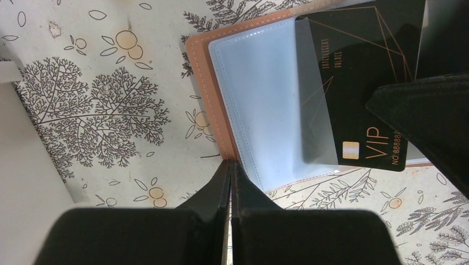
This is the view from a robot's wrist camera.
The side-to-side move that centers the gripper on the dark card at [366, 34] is 64 millimeters to the right.
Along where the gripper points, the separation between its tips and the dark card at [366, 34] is 26 millimeters.
